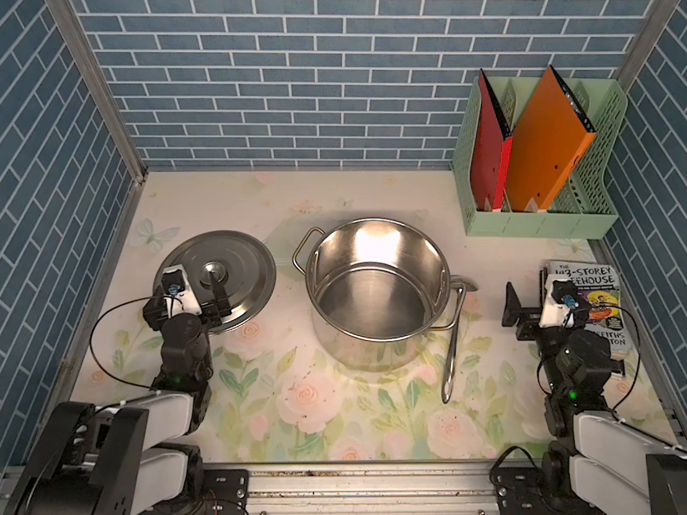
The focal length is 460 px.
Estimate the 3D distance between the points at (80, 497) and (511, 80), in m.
1.054
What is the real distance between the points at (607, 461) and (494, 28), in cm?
79.8
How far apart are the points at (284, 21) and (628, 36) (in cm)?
74.1
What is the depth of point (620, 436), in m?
0.554
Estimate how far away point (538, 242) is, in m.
1.082
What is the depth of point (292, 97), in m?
1.089
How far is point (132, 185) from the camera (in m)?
1.248
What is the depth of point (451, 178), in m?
1.228
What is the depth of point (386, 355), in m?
0.868
